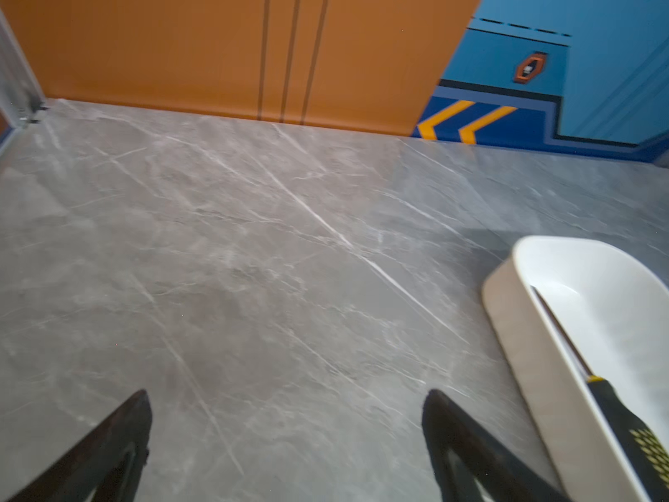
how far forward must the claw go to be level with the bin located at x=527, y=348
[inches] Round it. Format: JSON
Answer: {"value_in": 5}
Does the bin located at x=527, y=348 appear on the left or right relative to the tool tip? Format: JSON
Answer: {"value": "right"}
